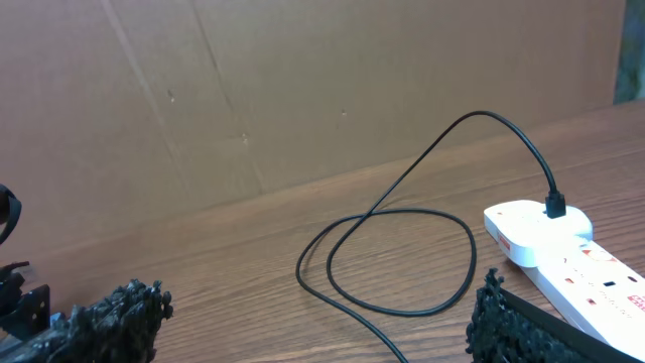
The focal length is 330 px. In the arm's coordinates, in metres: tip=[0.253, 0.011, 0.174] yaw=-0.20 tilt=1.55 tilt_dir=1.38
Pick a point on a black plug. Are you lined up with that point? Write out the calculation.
Black plug: at (556, 205)
Going straight down, the gripper lands: below the image
Error right in the image: about 0.196 m
Error up in the image: about 0.203 m
Image right, in the arm's axes = (cos(yaw), sin(yaw)) = (cos(-0.20), sin(-0.20)) = (0.980, -0.199)
Image up, in the arm's axes = (-sin(yaw), cos(yaw)) = (0.199, 0.980)
Move = error right * image right + error up * image up = 0.196 * (0.980, -0.199) + 0.203 * (0.199, 0.980) = (0.232, 0.160) m
Goal = tip + move = (0.253, 0.011) + (0.232, 0.160) = (0.485, 0.171) m
Distance to move = sqrt(0.232^2 + 0.160^2) = 0.282 m
Lined up (within 0.02 m)? 0.282 >= 0.02, so no
